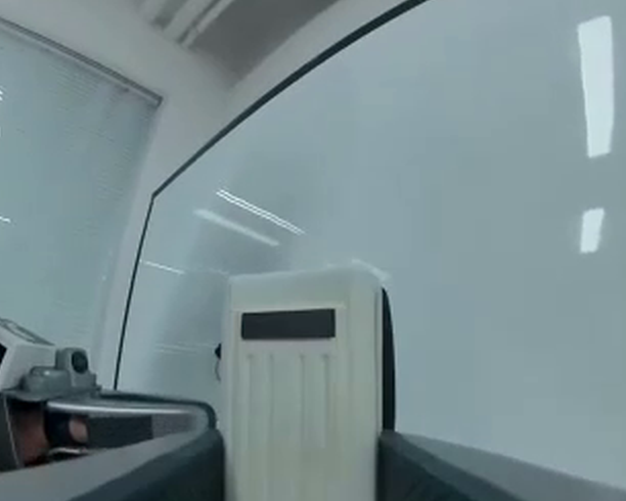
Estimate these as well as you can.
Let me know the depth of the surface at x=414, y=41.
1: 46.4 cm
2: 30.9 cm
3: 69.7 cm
2
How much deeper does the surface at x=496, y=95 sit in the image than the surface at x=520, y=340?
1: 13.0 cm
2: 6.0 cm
2
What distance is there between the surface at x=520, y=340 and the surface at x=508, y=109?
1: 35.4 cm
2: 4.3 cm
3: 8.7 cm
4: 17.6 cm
4
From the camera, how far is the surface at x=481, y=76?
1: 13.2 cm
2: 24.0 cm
2
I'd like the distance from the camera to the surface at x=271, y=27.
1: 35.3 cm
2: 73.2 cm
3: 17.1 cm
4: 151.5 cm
4
